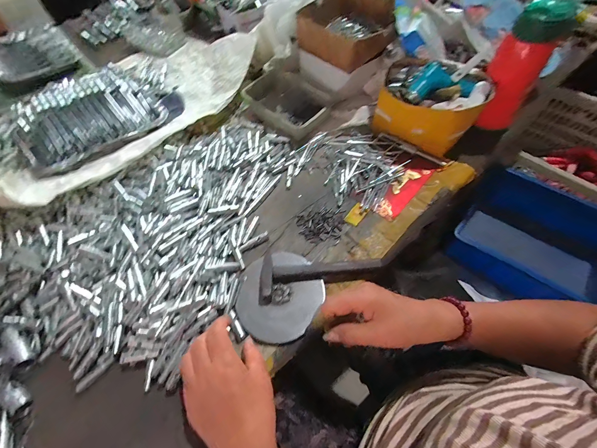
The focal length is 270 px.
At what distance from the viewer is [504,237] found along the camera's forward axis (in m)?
0.98

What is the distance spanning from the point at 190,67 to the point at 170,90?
3.49 inches

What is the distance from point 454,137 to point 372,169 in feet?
0.47

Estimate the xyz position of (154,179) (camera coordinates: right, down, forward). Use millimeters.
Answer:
(-250, -77, 470)

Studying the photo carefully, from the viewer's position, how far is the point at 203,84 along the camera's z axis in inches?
25.20

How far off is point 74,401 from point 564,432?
52.2cm

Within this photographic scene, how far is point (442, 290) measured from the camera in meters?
0.96

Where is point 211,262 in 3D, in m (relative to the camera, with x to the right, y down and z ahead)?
(-0.134, 0.060, 0.418)

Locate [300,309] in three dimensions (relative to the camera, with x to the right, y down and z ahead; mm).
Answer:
(3, 119, 379)

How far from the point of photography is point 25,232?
0.44 metres

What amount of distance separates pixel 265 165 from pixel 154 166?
0.20 meters

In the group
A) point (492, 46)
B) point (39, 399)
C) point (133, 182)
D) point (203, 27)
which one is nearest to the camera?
point (39, 399)

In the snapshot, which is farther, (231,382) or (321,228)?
(321,228)

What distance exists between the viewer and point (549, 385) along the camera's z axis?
0.951 feet

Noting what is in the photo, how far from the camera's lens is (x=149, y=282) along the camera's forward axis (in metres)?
0.40

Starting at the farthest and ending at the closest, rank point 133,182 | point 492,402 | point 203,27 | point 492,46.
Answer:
point 203,27 → point 492,46 → point 133,182 → point 492,402

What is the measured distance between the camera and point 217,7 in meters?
0.77

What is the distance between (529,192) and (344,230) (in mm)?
808

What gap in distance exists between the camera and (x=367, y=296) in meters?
0.32

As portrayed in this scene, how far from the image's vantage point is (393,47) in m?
0.60

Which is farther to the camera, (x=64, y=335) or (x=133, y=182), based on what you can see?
(x=133, y=182)

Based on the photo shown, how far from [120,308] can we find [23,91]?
705mm
